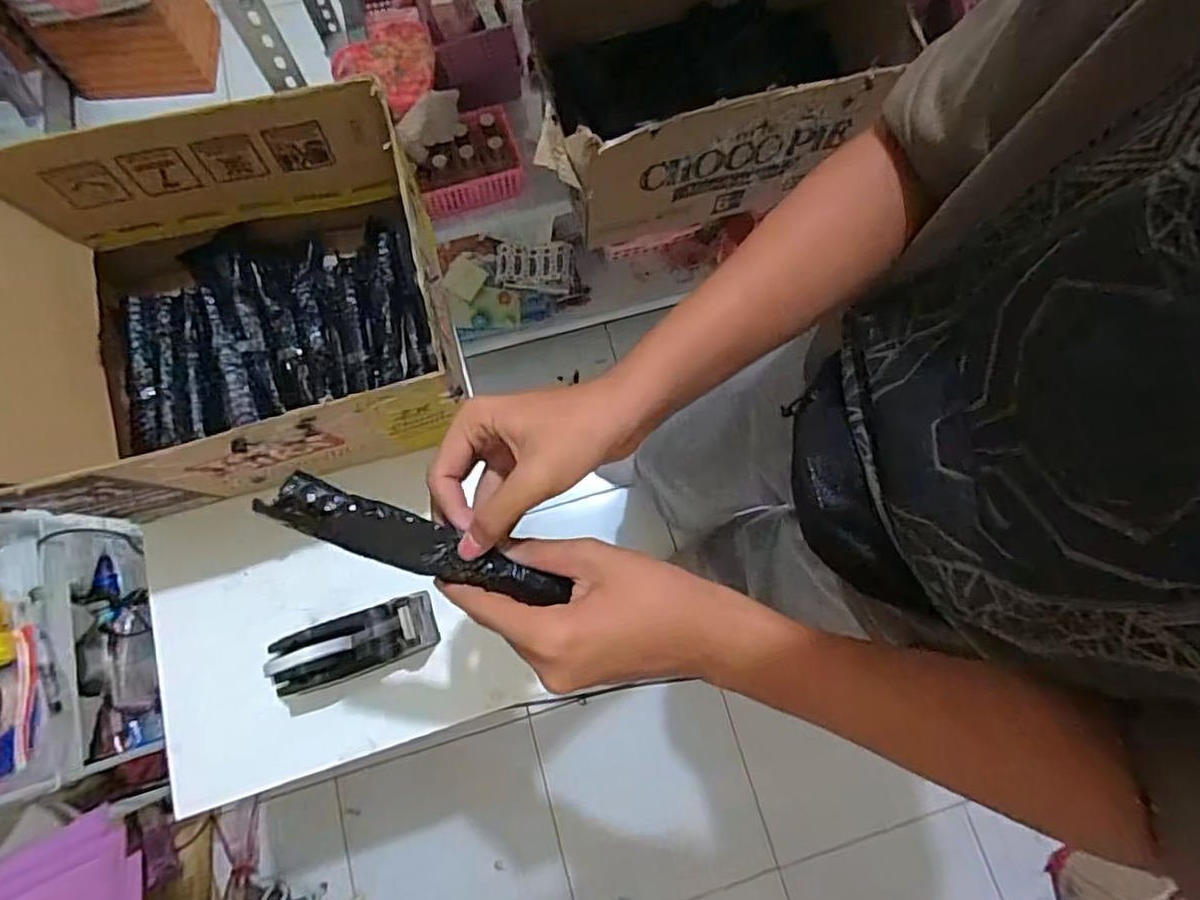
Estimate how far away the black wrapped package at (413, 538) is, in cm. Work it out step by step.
Opposite edges: (276, 493), (568, 600)
Real span ≈ 18.2 cm
Span in the image = sqrt((568 - 276)^2 + (600 - 493)^2) = 311 px
Focal length ≈ 640 px
Distance = focal length * real span / span in the image = 640 * 18.2 / 311 = 37.5 cm
